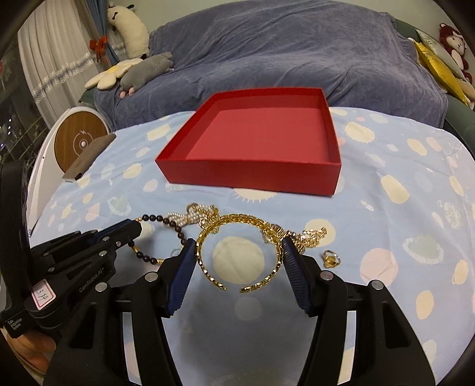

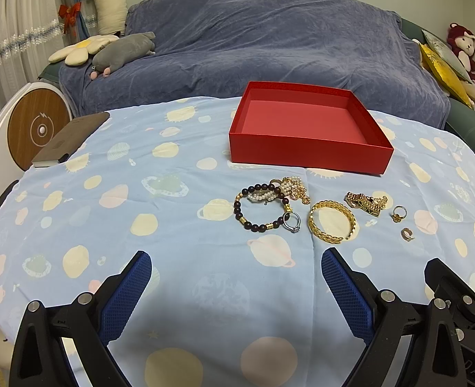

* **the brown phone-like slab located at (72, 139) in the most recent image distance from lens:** 38.3 centimeters
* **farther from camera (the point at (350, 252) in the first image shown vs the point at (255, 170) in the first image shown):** The point at (255, 170) in the first image shown
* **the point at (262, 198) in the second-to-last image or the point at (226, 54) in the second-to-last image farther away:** The point at (226, 54) in the second-to-last image
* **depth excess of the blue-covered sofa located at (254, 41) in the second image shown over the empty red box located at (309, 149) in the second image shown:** 71.2 centimeters
